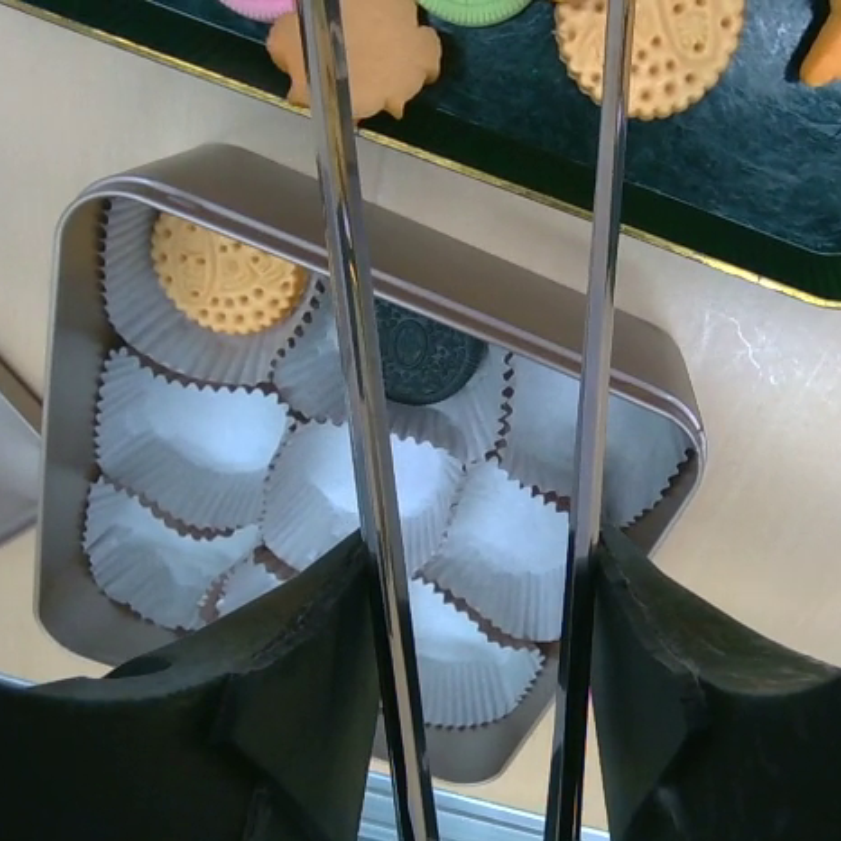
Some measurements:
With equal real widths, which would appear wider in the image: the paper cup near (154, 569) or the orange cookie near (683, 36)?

the orange cookie

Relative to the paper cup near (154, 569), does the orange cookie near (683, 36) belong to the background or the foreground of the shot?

the foreground

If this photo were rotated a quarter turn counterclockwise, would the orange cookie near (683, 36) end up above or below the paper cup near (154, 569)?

above

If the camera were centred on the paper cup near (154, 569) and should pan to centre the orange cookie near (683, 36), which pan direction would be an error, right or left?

left

